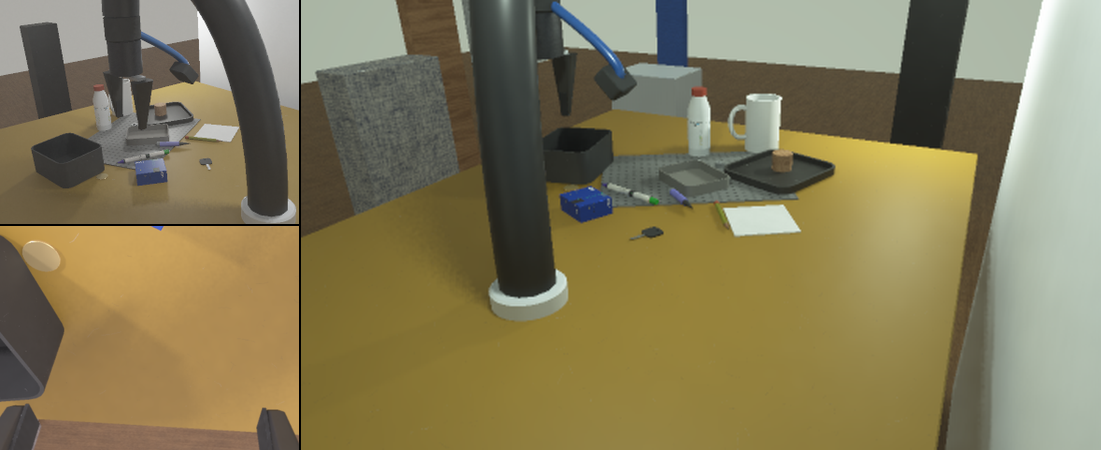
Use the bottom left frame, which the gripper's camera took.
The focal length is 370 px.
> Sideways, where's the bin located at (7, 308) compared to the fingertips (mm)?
101 mm left or so.
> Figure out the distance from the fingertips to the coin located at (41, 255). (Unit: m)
Around 0.173 m, I'd say.
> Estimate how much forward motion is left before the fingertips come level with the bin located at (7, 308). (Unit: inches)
4.1 in in the pointing direction.
